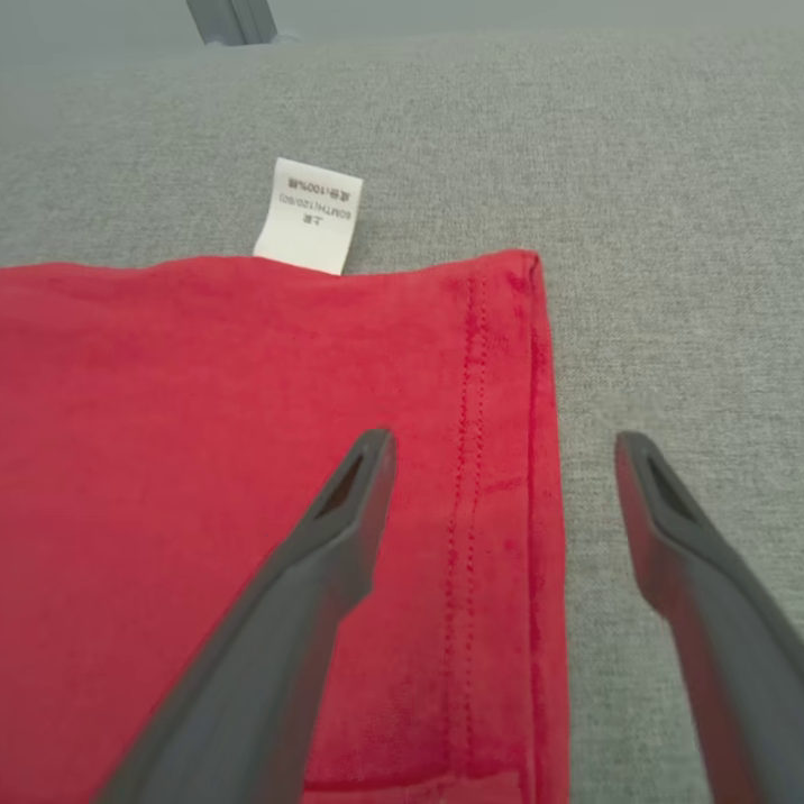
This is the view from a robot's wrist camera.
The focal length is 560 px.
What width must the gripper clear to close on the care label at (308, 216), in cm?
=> 2.6 centimeters.
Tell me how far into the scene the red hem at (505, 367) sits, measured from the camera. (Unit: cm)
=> 14.8 centimeters.
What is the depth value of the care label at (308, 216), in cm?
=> 16.7 centimeters.
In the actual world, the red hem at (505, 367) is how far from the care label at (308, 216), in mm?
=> 78 millimeters.
